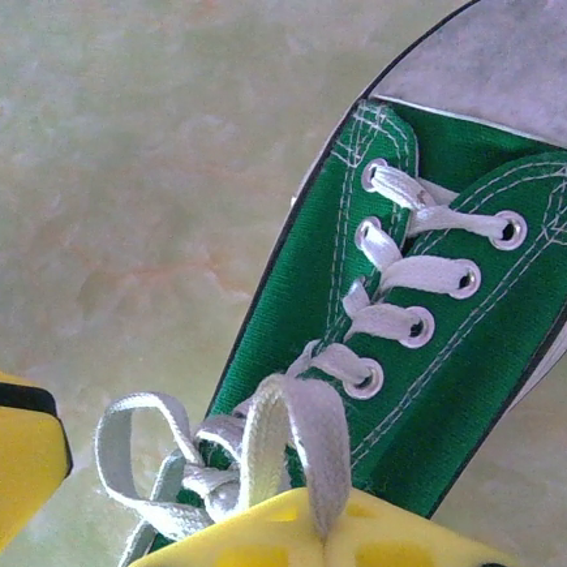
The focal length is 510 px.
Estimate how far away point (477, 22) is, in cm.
13.9
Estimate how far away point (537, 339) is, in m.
0.123
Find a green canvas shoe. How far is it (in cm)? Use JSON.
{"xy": [458, 237], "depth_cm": 12.2}
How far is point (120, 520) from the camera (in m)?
0.179
